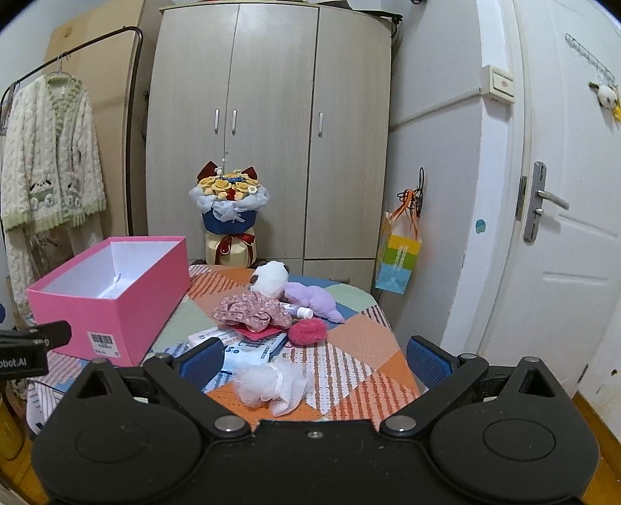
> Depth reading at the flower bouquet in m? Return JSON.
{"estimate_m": 0.895}
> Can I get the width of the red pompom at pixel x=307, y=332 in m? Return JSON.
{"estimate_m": 0.038}
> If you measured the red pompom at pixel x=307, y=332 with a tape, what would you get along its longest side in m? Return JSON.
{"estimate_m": 0.058}
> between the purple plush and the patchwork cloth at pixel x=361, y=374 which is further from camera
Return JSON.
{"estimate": "purple plush"}
